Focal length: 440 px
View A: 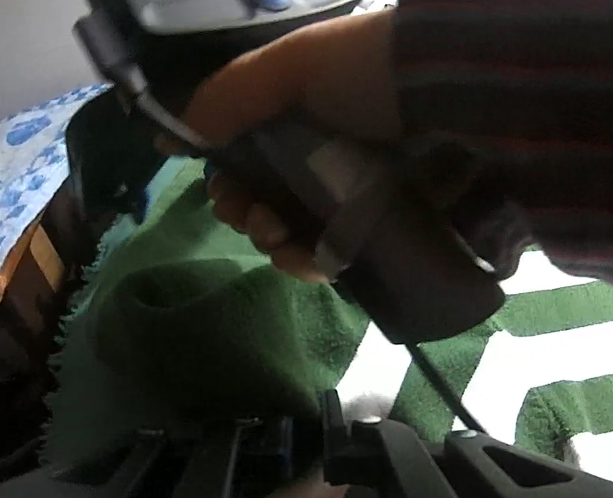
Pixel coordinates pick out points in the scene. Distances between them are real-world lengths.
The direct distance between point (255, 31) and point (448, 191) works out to 7.0 cm.
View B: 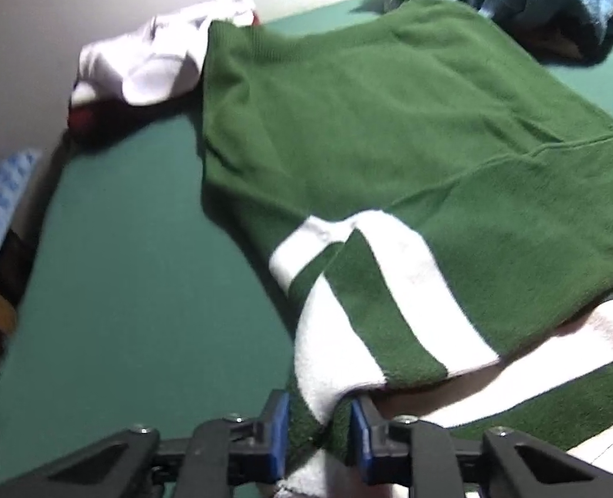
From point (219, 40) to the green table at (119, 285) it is 29.8 cm.
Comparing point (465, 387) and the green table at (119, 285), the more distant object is the green table at (119, 285).
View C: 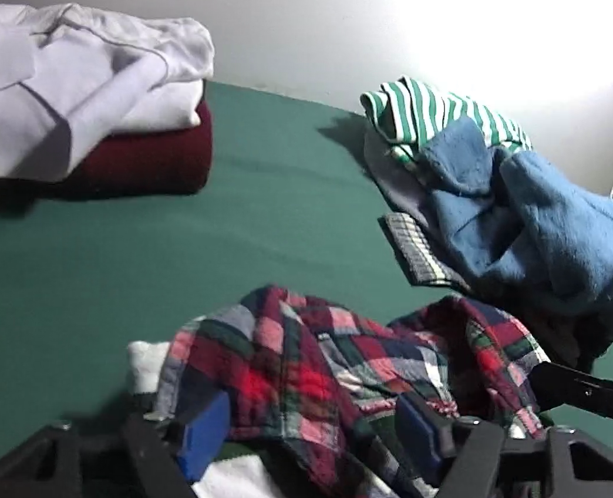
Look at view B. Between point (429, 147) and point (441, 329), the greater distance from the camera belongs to point (429, 147).
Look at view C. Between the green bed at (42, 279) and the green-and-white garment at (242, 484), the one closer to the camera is the green-and-white garment.
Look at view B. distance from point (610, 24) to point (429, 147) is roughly 40.0 cm
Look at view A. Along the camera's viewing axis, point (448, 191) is 10.4 cm out.
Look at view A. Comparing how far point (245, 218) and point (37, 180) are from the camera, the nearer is point (245, 218).
